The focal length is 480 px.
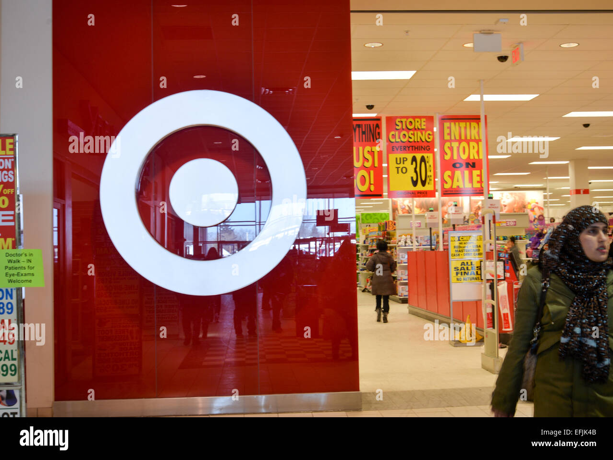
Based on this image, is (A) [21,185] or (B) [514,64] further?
(B) [514,64]

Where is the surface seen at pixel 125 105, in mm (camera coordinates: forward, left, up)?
(4372, 1641, 1121)

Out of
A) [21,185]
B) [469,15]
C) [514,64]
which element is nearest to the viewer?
[21,185]

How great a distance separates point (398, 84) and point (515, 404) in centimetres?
664

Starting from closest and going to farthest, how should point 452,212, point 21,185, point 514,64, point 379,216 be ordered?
point 21,185, point 514,64, point 452,212, point 379,216

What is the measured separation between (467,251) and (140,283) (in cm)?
497

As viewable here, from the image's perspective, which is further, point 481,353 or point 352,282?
point 481,353

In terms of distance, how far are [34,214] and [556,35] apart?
6.15m

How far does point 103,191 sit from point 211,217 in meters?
0.97

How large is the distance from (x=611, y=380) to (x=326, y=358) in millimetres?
2783

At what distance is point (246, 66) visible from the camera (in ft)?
14.6

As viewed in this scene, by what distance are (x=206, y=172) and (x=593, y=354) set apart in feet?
11.1

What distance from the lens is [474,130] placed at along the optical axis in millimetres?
8678

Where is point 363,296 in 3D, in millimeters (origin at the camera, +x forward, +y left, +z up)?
(14924, -1777, -2065)

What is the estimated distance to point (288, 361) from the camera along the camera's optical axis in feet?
14.2

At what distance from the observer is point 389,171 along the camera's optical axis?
8785mm

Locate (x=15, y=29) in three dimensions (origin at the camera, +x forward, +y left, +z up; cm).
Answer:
(430, 259, 178)

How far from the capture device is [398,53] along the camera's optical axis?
6446mm

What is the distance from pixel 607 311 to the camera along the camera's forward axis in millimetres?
1886

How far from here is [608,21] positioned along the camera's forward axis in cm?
556

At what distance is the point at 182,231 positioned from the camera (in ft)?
14.2

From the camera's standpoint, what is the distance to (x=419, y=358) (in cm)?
643

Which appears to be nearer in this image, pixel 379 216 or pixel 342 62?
pixel 342 62
